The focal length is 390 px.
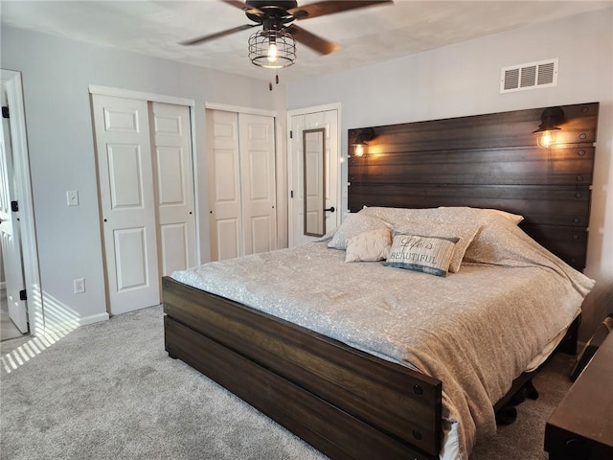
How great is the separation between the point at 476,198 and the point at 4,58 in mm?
3783

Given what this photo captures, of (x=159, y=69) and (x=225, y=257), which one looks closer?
(x=159, y=69)

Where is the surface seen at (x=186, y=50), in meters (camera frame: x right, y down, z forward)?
(-1.06, -1.59, 3.42)

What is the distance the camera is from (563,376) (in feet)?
8.23

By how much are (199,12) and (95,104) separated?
1.42 metres

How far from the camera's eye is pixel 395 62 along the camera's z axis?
3.68m

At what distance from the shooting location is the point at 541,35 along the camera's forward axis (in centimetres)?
283

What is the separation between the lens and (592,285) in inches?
104

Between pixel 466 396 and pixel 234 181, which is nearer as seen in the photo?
pixel 466 396

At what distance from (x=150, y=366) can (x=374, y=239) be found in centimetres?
185

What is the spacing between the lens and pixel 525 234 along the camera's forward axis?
280 centimetres

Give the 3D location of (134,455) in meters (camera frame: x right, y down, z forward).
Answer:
(-0.80, 1.06, 1.81)

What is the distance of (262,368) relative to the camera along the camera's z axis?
2057 millimetres

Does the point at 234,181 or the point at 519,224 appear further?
the point at 234,181

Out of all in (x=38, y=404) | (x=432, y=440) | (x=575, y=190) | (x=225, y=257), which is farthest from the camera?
(x=225, y=257)

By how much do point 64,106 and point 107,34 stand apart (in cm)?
69

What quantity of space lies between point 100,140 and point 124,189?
465mm

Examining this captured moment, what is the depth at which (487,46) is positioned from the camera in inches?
122

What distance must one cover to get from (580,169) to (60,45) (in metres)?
4.05

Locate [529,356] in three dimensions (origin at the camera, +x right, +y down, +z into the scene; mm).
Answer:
(1166, 660, 2027)

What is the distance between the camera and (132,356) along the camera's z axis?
9.22 ft

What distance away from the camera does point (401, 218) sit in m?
3.28

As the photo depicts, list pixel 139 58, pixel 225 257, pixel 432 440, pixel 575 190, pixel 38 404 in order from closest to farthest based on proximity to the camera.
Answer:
pixel 432 440 → pixel 38 404 → pixel 575 190 → pixel 139 58 → pixel 225 257
